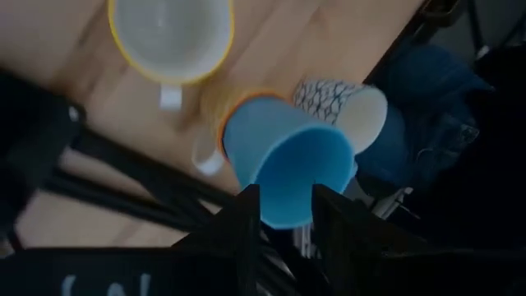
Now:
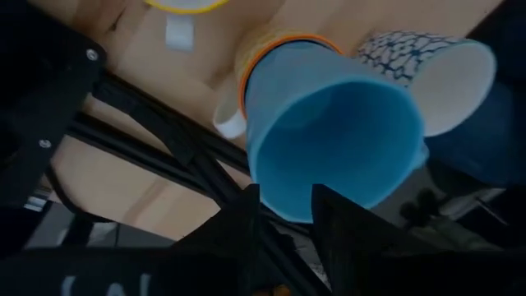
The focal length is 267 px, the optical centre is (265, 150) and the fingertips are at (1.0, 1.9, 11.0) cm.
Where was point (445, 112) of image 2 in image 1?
[362, 136]
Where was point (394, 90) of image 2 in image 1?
[334, 132]
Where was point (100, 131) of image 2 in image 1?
[75, 182]
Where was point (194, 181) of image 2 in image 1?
[170, 220]
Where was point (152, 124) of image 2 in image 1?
[132, 171]
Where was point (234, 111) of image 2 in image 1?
[211, 151]
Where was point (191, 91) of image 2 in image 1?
[165, 137]
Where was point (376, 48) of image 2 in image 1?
[308, 92]
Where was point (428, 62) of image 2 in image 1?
[346, 103]
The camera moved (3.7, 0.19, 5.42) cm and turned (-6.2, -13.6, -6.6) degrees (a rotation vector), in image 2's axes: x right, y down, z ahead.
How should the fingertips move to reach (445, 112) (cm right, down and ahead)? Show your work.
Same point in image 1: (362, 136)
Lens distortion: small
With the camera's turn undone = (362, 136) rotated by (6.2, 13.6, 6.6) degrees = (447, 120)
Shift in y = 120 - 112 = 8 px, too small to triangulate
Estimated depth ≈ 24.9 cm
Right of the camera ≈ 17.1 cm
Down from the camera ≈ -3.6 cm
From the fingertips = (right, down, depth) - fingertips = (17.1, -3.6, 24.9) - (1.0, 1.9, 11.0) = (16.1, -5.5, 13.9) cm
Is that point where the fingertips would close? no
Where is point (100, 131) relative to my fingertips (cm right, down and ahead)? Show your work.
Same point in image 1: (75, 182)
Lens distortion: small
With the camera's turn undone = (75, 182) rotated by (6.2, 13.6, 6.6) degrees = (158, 135)
Shift in x = 158 - 100 = 58 px
Pixels from centre = 158 - 265 = -107 px
Depth = (focal length · move right - pixels from centre · move ahead) / shift = (267 · 3.7 - (-107) · 5.42) / 58 = (987.9 - (-579.94)) / 58 = 1567.84 / 58 = 27.0 cm
Right of the camera ≈ -16.8 cm
Down from the camera ≈ -2.0 cm
From the fingertips = (right, down, depth) - fingertips = (-16.8, -2.0, 27.0) - (1.0, 1.9, 11.0) = (-17.8, -3.9, 16.0) cm
Is that point where the fingertips would close? no
